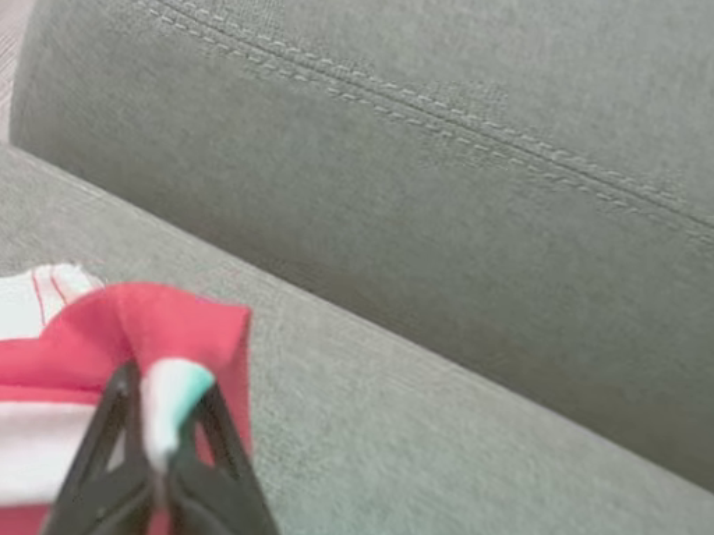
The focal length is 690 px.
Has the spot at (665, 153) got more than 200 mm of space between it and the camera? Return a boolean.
true
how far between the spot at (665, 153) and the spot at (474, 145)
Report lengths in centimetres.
Around 7 cm, point to point.
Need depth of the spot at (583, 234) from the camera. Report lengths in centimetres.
30 cm.
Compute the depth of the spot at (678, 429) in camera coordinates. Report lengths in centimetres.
I'd say 32 cm.
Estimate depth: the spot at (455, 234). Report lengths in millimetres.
Depth: 301 mm.
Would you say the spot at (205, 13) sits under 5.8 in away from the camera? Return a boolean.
false
